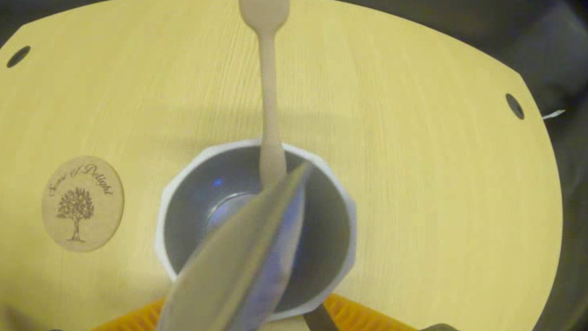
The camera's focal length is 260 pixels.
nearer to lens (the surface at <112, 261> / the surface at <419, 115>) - the surface at <112, 261>
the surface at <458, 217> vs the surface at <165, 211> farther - the surface at <458, 217>
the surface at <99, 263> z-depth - 0.148 meters
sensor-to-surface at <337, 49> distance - 0.272 meters
